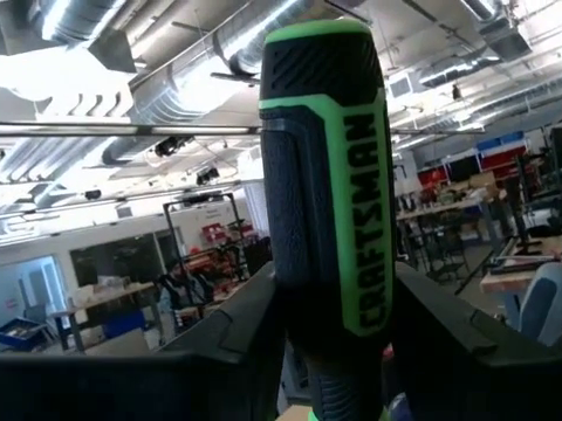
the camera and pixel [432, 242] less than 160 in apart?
Nope
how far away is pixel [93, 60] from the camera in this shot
247.8 cm
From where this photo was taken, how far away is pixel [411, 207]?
546.6 cm
